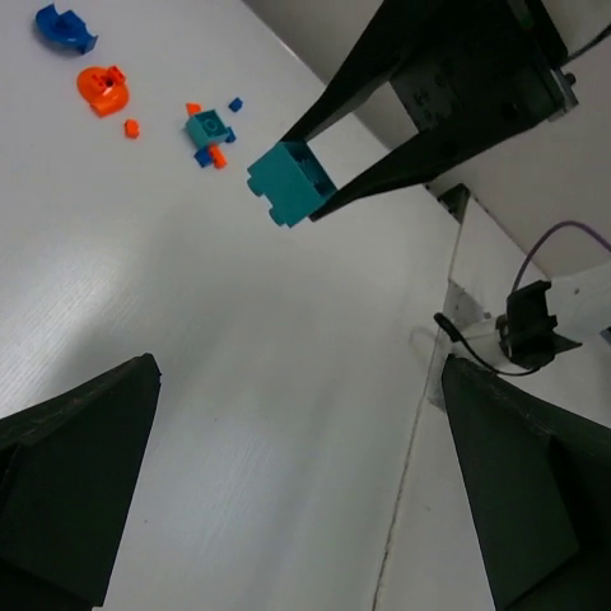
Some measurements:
How wide does the hand have to open to take the orange lego at pixel 102,85? Answer in a sentence.
The real width of the orange lego at pixel 102,85 is roughly 41 millimetres.
Guess how far the orange lego at pixel 102,85 is from the lens. Answer in a sentence.
By my estimate, the orange lego at pixel 102,85 is 462 millimetres from the camera.
